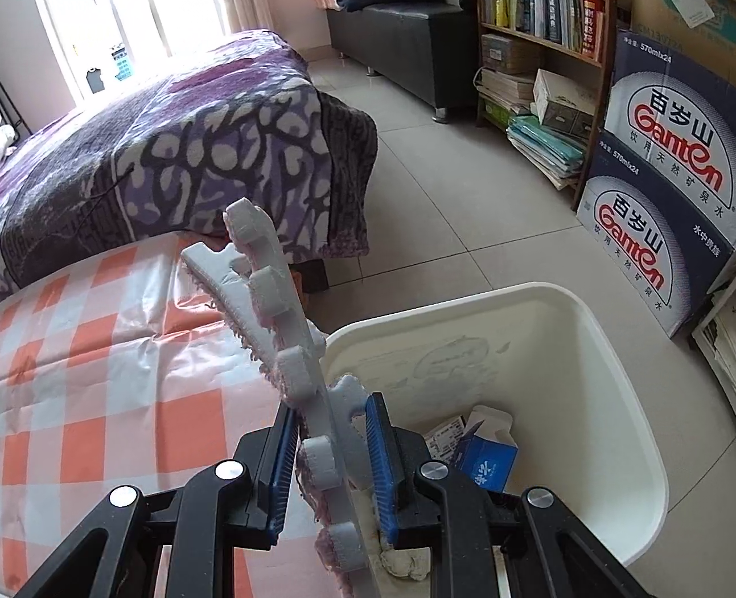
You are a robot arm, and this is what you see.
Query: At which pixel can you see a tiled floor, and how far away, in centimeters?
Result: (448, 203), 76.1 cm
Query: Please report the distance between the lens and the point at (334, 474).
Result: Approximately 8.5 cm.
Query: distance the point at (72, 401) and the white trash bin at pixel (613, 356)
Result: My estimate is 44.2 cm.
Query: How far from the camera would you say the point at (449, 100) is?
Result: About 95.9 cm.
